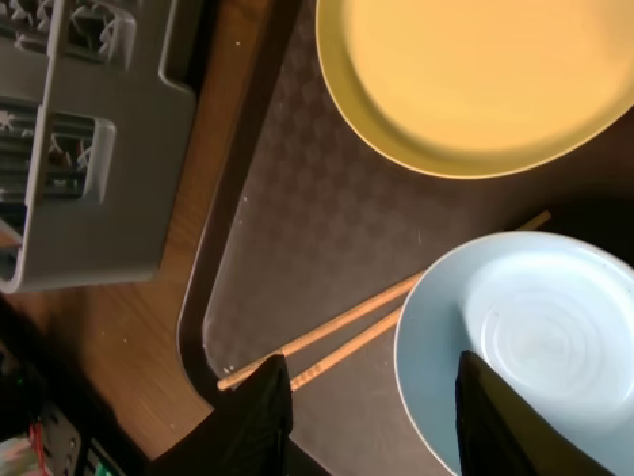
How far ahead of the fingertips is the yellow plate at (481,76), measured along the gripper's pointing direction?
about 17.0 cm

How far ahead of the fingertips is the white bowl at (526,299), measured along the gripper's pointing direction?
about 11.5 cm

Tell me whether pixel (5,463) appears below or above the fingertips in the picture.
below

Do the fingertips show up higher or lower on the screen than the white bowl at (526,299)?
lower

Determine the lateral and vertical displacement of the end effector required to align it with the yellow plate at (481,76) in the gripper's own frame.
right: 6.0 cm; up: 4.9 cm

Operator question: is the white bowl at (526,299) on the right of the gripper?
yes

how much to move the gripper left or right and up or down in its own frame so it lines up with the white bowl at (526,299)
right: 8.1 cm; down: 5.2 cm

